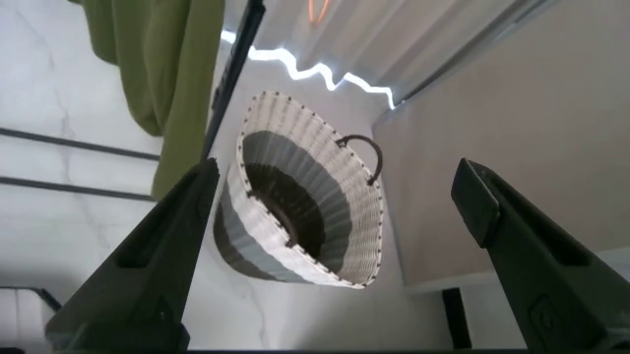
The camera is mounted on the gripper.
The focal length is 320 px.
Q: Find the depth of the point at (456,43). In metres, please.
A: 1.467
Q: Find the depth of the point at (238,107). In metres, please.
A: 1.323
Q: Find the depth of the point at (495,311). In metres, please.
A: 1.215
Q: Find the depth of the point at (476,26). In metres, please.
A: 1.385
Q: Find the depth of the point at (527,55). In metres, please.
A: 1.098
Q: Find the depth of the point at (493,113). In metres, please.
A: 1.158
